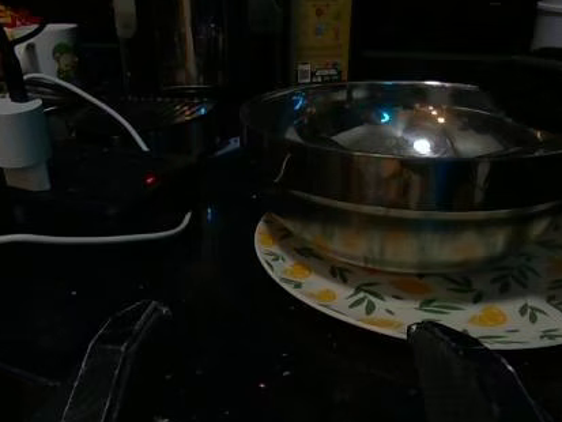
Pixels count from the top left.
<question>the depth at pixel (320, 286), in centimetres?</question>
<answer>26.4 centimetres.</answer>
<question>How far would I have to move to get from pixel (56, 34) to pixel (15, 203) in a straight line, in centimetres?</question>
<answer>40.0 centimetres.</answer>
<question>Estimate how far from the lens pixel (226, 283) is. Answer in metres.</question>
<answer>0.279 metres.</answer>
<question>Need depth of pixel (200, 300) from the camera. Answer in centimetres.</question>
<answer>26.3 centimetres.</answer>
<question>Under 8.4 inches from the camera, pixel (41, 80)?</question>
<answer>No.</answer>
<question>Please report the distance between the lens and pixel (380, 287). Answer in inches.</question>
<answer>10.3 inches.</answer>
